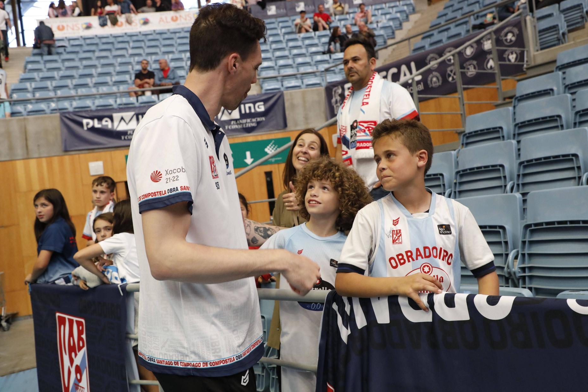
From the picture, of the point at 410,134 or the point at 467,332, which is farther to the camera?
the point at 410,134

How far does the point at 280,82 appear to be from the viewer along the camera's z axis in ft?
34.4

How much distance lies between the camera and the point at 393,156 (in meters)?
1.70

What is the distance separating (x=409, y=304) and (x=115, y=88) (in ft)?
34.8

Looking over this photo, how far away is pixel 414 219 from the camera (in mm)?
1642

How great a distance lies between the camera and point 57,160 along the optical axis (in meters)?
8.86

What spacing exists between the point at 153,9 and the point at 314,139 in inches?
561

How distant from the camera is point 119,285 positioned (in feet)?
7.88

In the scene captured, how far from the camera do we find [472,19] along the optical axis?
10.2 meters

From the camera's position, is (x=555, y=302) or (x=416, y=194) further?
(x=416, y=194)

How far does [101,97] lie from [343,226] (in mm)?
9283

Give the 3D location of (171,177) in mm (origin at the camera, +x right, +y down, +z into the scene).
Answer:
(-251, -39, 1027)

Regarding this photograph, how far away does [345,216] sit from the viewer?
203 cm

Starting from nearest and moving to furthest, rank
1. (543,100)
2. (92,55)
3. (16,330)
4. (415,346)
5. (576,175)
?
(415,346) < (576,175) < (543,100) < (16,330) < (92,55)

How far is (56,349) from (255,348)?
6.88ft

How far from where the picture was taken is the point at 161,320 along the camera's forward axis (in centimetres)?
117

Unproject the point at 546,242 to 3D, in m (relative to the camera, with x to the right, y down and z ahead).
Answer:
(1.51, 0.28, 2.98)

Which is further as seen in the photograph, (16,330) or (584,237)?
(16,330)

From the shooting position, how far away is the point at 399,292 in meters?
1.25

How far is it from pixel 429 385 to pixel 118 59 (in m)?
12.3

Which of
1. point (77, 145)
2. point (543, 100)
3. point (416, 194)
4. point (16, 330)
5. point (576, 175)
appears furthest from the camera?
point (77, 145)

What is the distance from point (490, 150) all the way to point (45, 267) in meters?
3.45

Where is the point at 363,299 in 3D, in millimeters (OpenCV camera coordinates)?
(188, 279, 1353)
